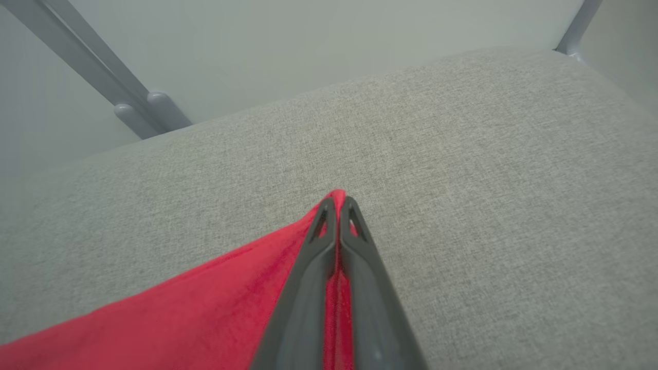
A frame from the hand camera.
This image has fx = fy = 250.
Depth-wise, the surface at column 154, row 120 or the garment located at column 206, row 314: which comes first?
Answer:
Pretty sure it's the garment located at column 206, row 314.
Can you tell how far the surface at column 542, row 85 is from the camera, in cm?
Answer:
I'd say 19.8 centimeters.
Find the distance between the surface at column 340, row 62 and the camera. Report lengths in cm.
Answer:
The camera is 50.7 centimeters from the surface at column 340, row 62.
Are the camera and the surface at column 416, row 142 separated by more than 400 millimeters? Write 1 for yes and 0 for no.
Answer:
0
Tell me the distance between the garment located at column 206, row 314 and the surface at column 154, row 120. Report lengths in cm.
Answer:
It's about 53.0 centimeters.
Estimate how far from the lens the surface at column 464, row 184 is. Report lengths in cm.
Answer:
15.8 centimeters.
